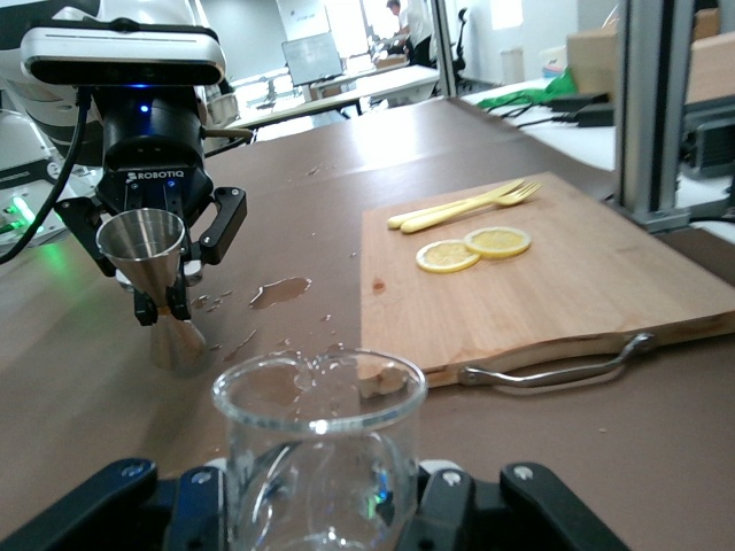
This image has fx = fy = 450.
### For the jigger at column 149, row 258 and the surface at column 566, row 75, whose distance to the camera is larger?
surface at column 566, row 75

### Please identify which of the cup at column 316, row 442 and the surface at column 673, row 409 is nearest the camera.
cup at column 316, row 442

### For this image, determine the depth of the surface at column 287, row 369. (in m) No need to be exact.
0.21

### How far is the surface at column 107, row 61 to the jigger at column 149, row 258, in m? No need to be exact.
0.12

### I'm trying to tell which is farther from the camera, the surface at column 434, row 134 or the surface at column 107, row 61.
surface at column 434, row 134

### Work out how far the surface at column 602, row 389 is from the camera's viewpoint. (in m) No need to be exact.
0.25

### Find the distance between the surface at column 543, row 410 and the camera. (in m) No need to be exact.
0.25

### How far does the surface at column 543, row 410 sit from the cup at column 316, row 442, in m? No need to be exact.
0.18

